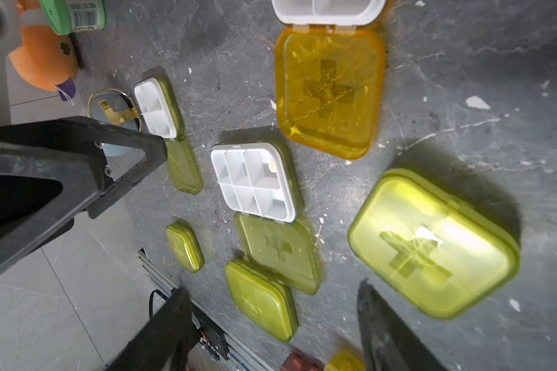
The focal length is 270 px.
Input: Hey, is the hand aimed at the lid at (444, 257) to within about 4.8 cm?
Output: No
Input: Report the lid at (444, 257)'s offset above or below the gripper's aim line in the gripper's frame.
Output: Down by 2.6 cm
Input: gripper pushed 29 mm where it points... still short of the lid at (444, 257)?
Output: Yes
